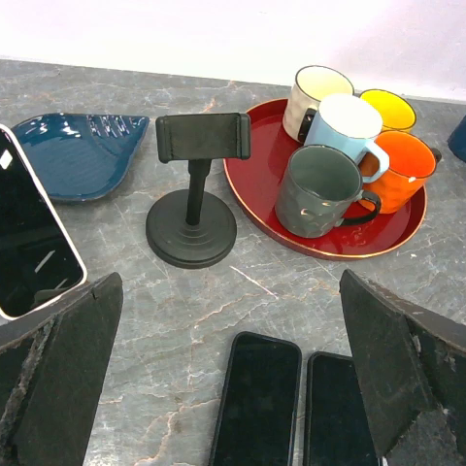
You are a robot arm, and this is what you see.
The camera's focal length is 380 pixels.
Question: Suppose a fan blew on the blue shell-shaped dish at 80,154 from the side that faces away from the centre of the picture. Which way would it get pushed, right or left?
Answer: right

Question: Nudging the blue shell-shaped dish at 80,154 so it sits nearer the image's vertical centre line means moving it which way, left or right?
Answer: right

